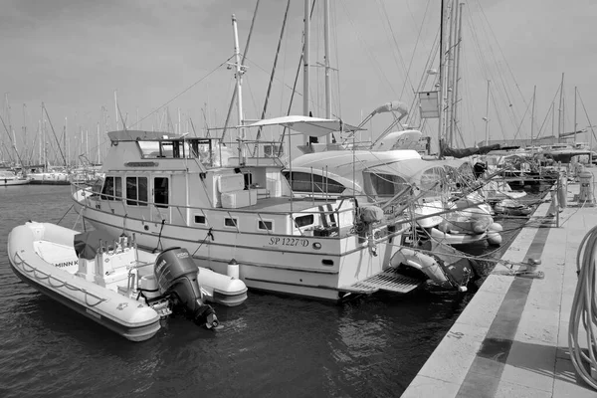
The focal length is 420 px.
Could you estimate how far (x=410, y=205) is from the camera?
36.4 feet

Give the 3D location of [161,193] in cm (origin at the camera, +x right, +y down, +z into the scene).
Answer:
(-407, -16, 1255)

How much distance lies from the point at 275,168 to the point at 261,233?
3.43m

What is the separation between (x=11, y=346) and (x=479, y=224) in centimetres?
1559

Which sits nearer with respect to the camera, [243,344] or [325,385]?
[325,385]

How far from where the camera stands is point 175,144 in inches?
500

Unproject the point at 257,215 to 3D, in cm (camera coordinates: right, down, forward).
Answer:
(-106, 42, 1080)

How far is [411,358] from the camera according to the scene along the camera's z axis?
307 inches

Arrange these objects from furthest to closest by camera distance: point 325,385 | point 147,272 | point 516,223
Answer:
1. point 516,223
2. point 147,272
3. point 325,385

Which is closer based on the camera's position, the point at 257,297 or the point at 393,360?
the point at 393,360

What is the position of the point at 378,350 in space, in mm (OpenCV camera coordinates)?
(1540, 2917, 8102)

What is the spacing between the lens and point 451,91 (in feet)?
101

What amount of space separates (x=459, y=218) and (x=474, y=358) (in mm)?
13547

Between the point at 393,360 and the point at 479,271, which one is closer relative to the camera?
the point at 393,360

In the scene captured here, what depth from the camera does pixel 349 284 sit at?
1007cm

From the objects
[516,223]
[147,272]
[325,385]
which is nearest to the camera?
[325,385]

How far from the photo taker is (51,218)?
2755 centimetres

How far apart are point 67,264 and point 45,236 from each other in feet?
4.62

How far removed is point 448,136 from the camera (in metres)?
32.1

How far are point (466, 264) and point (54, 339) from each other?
989 centimetres

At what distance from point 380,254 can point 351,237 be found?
4.69ft

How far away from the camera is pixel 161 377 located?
286 inches

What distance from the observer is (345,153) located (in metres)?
19.2
